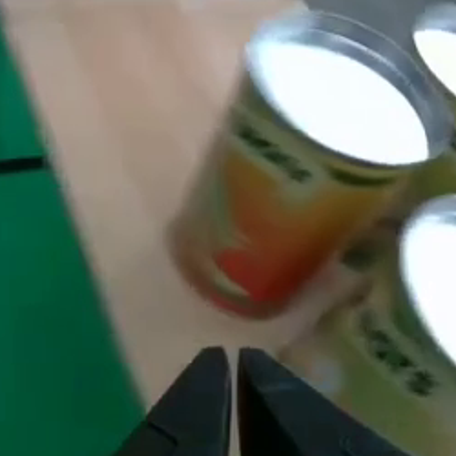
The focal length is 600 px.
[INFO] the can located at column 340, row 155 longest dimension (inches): 5
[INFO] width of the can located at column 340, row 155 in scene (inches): 2
